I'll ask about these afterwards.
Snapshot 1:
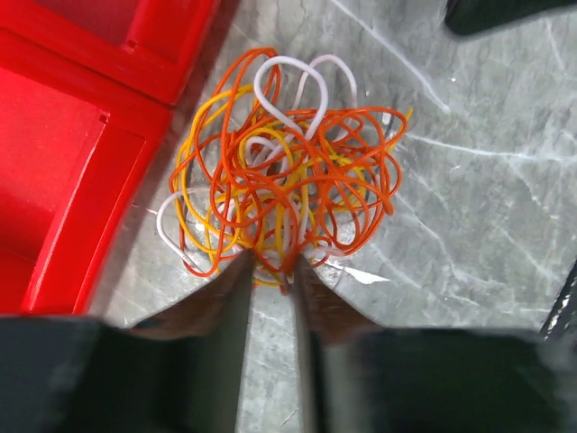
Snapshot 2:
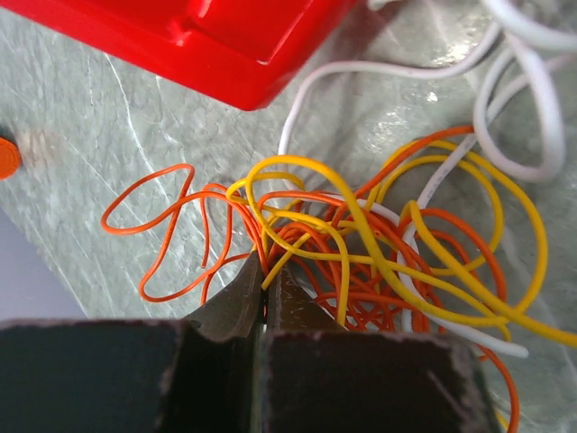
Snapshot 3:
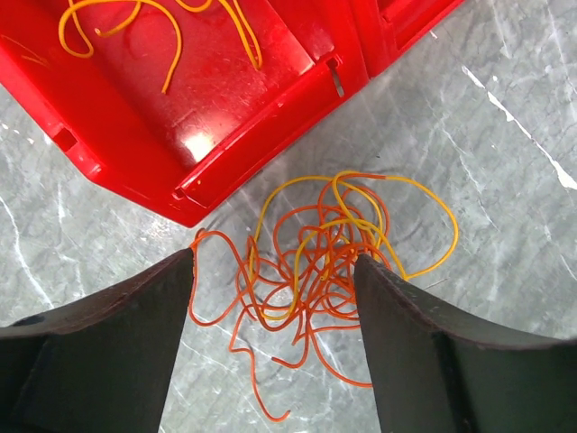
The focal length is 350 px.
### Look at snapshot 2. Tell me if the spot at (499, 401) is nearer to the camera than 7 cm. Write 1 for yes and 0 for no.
0

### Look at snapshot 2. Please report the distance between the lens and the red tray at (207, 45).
7.4 cm

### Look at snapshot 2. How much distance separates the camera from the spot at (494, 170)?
9.2 cm

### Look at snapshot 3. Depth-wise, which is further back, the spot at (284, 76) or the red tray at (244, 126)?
the spot at (284, 76)

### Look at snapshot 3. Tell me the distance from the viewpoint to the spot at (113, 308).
8.6 cm

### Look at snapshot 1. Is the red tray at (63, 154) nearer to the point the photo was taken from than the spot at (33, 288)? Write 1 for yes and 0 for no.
0

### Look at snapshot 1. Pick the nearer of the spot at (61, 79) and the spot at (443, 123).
the spot at (61, 79)

